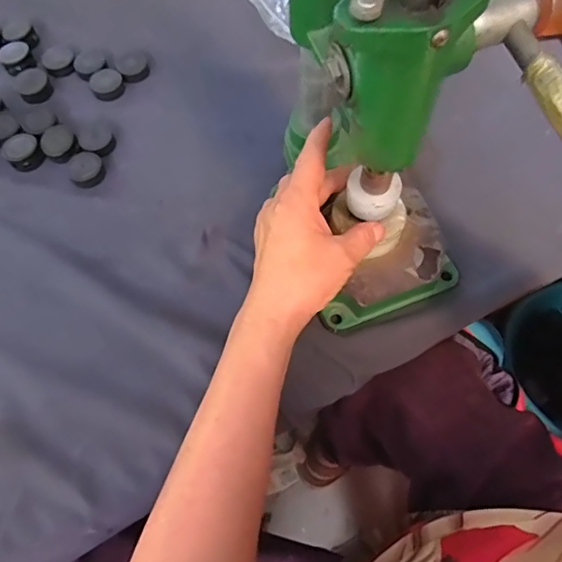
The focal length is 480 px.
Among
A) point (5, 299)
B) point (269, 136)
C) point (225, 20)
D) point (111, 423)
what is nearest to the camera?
point (111, 423)

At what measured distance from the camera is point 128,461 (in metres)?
0.355

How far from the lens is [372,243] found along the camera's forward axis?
343mm

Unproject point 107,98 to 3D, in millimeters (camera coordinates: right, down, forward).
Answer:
(-178, -187, 494)

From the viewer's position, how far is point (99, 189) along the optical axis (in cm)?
44.6

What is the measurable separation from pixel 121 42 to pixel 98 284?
0.296 metres

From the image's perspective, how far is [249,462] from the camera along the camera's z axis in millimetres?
299

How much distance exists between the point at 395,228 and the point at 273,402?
15.9cm

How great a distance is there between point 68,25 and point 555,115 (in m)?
0.525

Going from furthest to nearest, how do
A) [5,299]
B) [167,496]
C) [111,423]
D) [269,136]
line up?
[269,136], [5,299], [111,423], [167,496]

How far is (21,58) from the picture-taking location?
0.512 metres

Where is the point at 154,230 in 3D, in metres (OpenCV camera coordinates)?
(-0.113, -0.045, 0.431)

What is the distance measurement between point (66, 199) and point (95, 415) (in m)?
0.200

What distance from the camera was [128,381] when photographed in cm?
37.7

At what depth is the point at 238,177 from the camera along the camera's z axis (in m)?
0.453

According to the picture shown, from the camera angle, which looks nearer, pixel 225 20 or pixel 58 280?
pixel 58 280

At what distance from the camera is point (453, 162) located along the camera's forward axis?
1.445 feet

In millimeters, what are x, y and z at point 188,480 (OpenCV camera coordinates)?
(-55, 118, 286)

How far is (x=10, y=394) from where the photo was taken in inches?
14.73

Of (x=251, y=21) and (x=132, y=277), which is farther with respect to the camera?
(x=251, y=21)

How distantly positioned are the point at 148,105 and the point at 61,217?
148 mm

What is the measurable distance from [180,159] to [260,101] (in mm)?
100

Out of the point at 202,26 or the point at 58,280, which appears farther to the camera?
the point at 202,26
